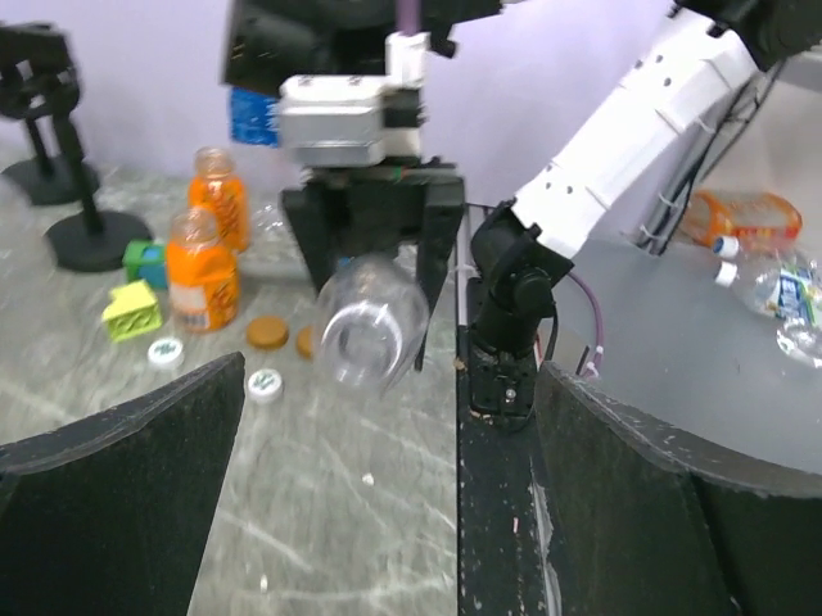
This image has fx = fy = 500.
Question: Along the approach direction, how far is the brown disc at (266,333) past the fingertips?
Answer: Approximately 21.5 centimetres

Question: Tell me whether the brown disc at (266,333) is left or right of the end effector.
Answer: Left

